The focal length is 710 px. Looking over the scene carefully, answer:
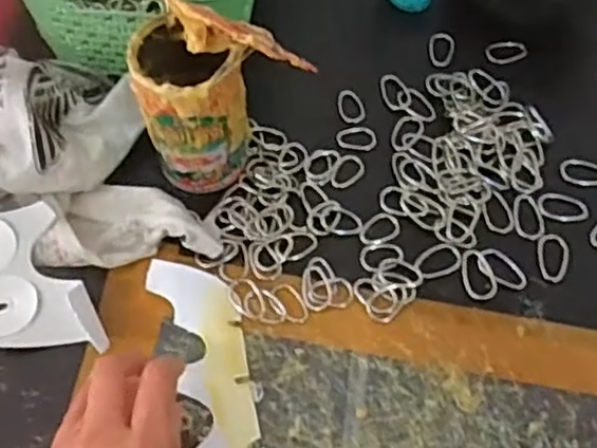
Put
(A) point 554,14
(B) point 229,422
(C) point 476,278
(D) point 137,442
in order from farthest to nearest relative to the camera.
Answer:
(A) point 554,14 > (C) point 476,278 > (B) point 229,422 > (D) point 137,442

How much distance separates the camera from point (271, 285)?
0.481 meters

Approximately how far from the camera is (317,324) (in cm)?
47.3

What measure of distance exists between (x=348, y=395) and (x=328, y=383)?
0.046 ft

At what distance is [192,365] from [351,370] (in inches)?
3.86

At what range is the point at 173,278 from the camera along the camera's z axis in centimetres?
47.2

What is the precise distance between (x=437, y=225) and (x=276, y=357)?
14.5cm

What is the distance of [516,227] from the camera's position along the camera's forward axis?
0.514m

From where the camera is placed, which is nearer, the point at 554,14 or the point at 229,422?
the point at 229,422

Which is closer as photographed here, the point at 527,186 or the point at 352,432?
the point at 352,432

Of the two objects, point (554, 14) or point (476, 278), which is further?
point (554, 14)

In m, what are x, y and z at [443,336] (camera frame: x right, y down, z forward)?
(0.091, 0.069, 0.475)

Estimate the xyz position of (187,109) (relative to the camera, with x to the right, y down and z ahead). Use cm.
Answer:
(-6.4, -6.7, 40.7)

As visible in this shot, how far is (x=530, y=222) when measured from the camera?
0.516 metres

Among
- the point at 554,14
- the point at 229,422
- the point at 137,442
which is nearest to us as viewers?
the point at 137,442

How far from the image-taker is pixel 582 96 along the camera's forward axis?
580mm

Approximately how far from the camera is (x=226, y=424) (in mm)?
436

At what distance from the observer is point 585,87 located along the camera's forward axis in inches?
22.89

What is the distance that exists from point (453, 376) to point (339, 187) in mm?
147

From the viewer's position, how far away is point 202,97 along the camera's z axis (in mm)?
402

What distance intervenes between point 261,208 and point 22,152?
0.165 meters

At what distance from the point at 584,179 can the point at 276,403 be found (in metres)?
0.282

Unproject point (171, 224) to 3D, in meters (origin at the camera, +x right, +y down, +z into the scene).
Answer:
(-0.083, -0.001, 0.469)
